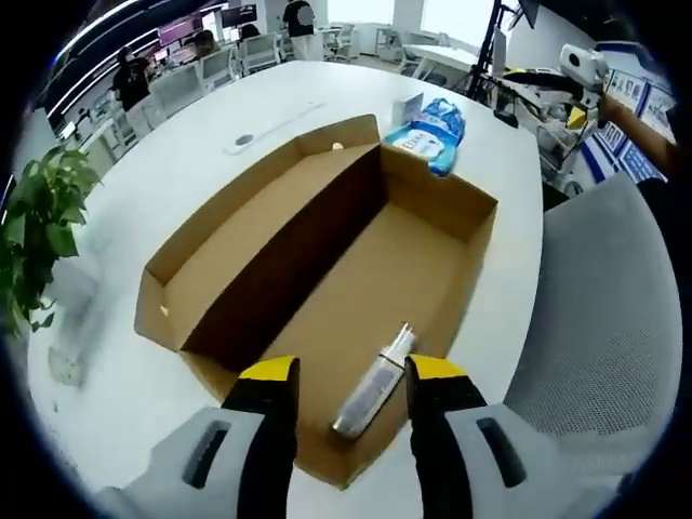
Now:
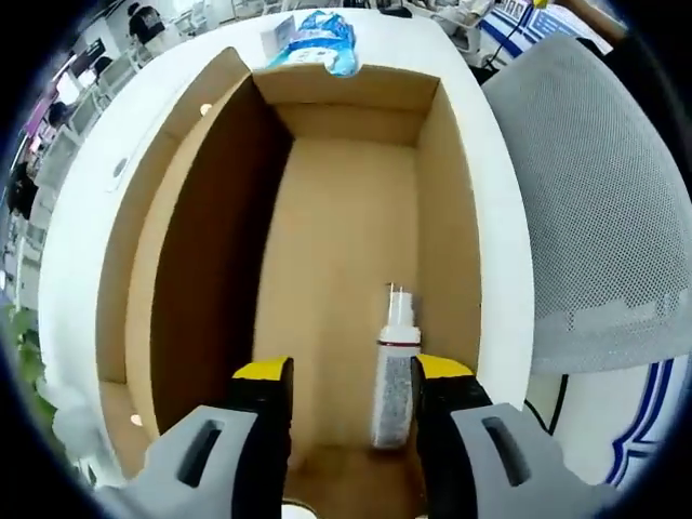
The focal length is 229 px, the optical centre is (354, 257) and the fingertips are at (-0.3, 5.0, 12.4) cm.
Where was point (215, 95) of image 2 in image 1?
[348, 142]
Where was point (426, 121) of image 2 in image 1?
[478, 229]
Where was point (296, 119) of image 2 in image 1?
[395, 187]
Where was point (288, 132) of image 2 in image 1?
[386, 194]
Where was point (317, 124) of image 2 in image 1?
[407, 198]
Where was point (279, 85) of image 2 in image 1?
[394, 162]
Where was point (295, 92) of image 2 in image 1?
[403, 171]
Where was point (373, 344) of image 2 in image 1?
[373, 359]
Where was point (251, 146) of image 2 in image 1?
[358, 194]
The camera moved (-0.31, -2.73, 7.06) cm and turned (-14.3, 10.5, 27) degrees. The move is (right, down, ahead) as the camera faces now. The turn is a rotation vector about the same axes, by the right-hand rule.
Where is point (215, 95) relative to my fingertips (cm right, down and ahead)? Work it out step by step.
In image 1: (348, 142)
Lens distortion: too large to triangulate
Estimated depth ≈ 14.2 cm
Right of the camera ≈ -12.8 cm
Down from the camera ≈ -15.0 cm
Offset = (right, down, depth) - fingertips = (-12.8, -15.0, 14.2) - (-0.3, 5.0, 12.4) = (-12.5, -20.0, 1.8) cm
If I closed now, would that point be between the fingertips? no
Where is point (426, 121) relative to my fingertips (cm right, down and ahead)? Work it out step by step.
In image 1: (478, 229)
Lens distortion: too large to triangulate
Estimated depth ≈ 16.8 cm
Right of the camera ≈ 6.3 cm
Down from the camera ≈ -11.9 cm
Offset = (right, down, depth) - fingertips = (6.3, -11.9, 16.8) - (-0.3, 5.0, 12.4) = (6.6, -16.9, 4.4) cm
If I closed now, would that point be between the fingertips? no
